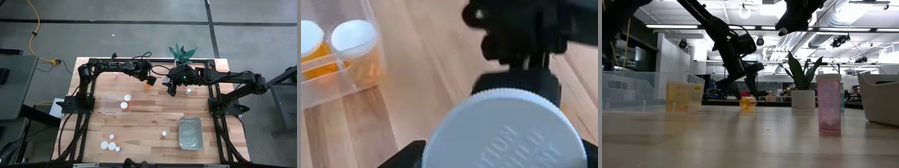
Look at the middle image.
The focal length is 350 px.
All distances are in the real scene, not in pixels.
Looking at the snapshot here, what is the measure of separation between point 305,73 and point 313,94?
1.57 inches

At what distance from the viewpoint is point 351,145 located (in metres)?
0.374

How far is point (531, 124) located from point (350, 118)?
33.1 centimetres

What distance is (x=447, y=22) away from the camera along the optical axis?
464 mm

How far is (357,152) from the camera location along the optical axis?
0.369 metres

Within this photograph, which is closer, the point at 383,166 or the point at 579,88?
the point at 383,166

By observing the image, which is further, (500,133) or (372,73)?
(372,73)

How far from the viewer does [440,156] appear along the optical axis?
0.092m

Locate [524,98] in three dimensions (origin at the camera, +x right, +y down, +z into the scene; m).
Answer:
(0.020, 0.004, 0.089)

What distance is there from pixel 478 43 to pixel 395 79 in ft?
0.376

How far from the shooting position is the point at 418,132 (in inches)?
14.90

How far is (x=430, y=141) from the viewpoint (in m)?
0.092

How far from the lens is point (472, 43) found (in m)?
0.443

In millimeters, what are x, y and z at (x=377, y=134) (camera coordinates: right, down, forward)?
(-77, 55, 379)

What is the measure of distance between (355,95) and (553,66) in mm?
239

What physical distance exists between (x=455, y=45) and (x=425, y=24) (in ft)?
0.175

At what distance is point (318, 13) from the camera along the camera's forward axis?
1.575 feet

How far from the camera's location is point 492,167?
0.091 m

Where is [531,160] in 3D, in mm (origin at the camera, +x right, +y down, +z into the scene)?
(22, 20, 89)

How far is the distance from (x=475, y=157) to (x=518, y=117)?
0.016 metres

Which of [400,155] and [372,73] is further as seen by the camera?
[372,73]
